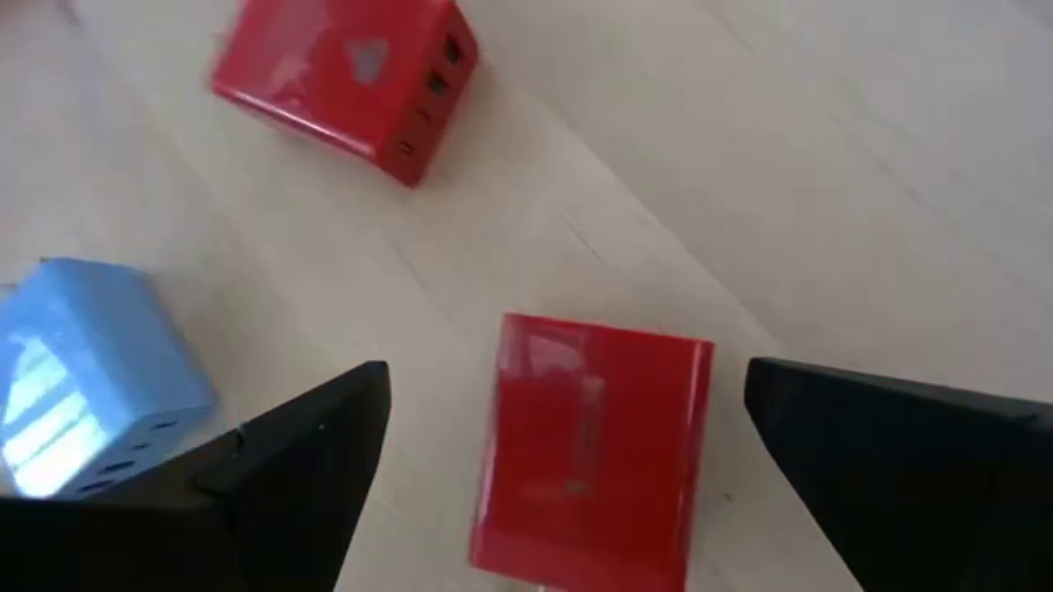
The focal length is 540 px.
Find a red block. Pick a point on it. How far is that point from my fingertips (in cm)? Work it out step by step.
Where the fingertips would meet: at (576, 384), depth ~ 10.9 cm
Red block: at (594, 449), depth ~ 10.8 cm
Forward = object depth - fingertip depth = 10.8 - 10.9 = -0.1 cm
Right of the fingertips ~ 0.4 cm
Down from the fingertips ~ 1.3 cm
Total distance = sqrt(forward**2 + right**2 + down**2) = sqrt((-0.1)**2 + 0.4**2 + 1.3**2) = 1.4 cm
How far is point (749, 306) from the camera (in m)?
0.13
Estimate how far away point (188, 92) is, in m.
0.17
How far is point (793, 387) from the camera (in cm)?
9.1
